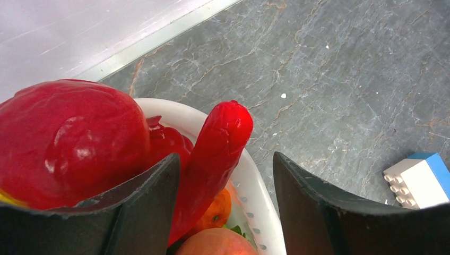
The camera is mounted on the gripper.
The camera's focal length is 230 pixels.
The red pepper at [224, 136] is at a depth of 12.7 centimetres.
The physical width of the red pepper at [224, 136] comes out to 2.6 centimetres.
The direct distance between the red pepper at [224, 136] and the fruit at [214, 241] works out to 8.8 centimetres.
